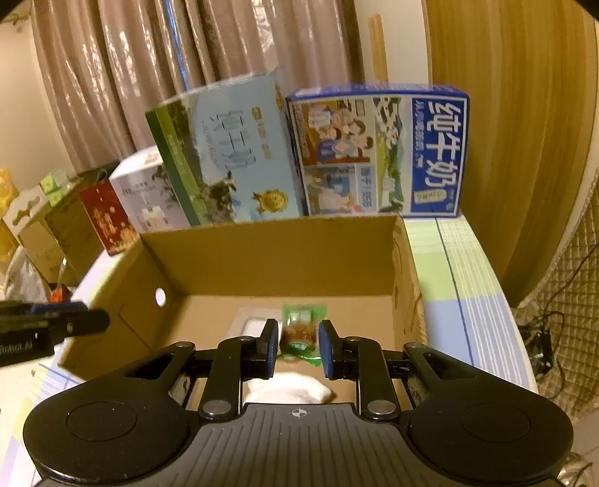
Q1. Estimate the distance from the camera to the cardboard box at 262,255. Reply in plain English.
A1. The depth is 0.328 m.

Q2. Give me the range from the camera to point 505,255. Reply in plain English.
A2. Approximately 0.615 m.

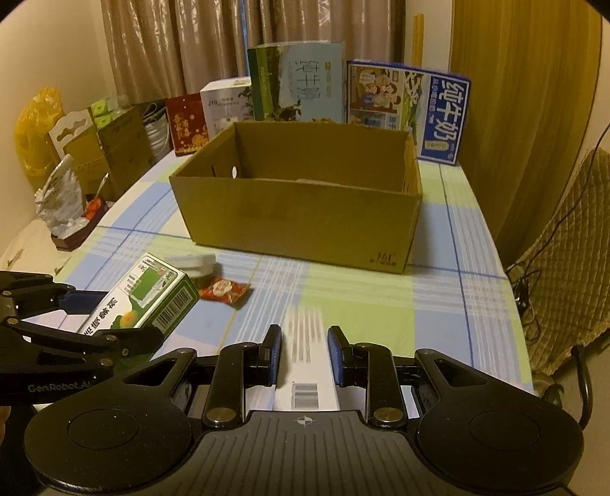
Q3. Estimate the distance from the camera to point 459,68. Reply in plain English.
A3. The depth is 0.493 m.

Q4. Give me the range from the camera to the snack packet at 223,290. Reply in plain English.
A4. Approximately 0.353 m.

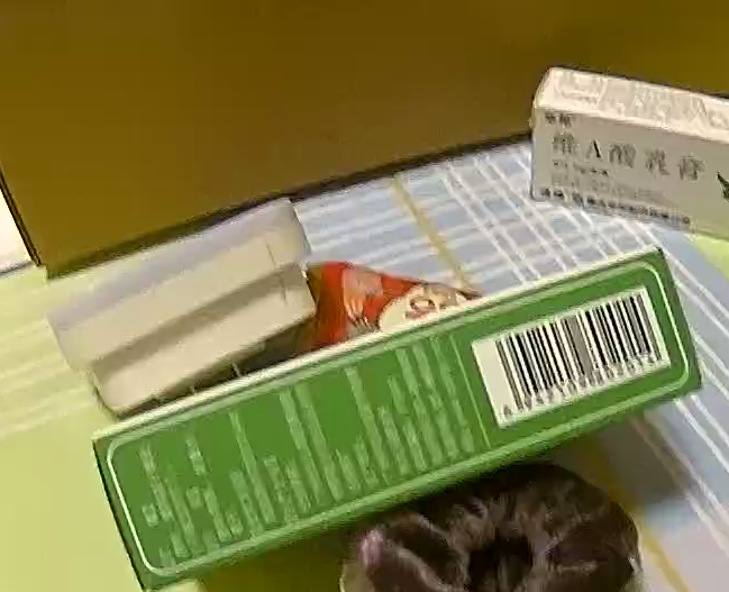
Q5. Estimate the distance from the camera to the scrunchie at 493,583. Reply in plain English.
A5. The depth is 0.143 m.

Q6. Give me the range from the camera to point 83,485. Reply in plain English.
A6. Approximately 0.206 m.

